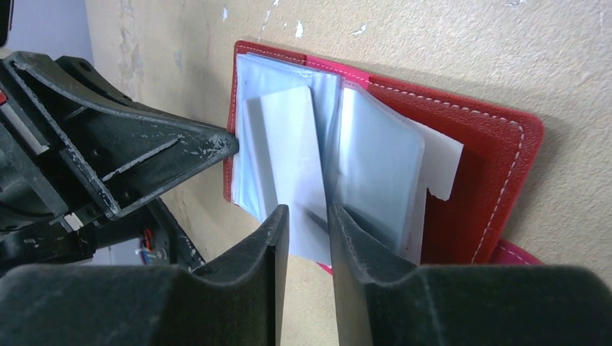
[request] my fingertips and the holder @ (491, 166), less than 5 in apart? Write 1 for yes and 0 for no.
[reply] 1
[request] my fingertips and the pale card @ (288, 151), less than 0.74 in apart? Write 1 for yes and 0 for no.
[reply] 0
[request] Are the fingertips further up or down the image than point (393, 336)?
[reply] up
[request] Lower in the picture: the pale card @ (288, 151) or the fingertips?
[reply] the fingertips
